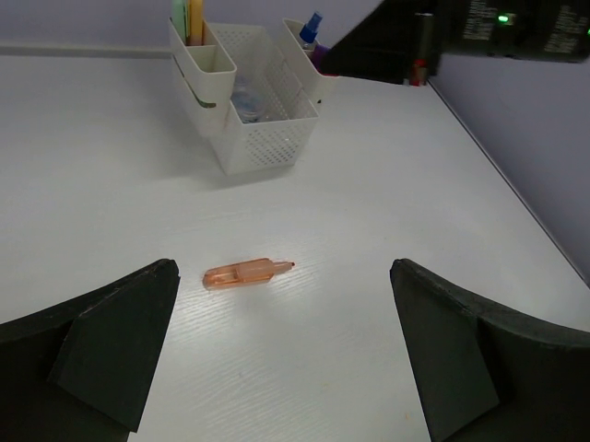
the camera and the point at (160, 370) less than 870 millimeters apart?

Yes

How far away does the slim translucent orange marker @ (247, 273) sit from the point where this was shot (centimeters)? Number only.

43.0

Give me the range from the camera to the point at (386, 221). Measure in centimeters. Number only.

57.6

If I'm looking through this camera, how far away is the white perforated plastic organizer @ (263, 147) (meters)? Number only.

0.488

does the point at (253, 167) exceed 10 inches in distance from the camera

Yes

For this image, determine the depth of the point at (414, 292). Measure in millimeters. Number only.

124

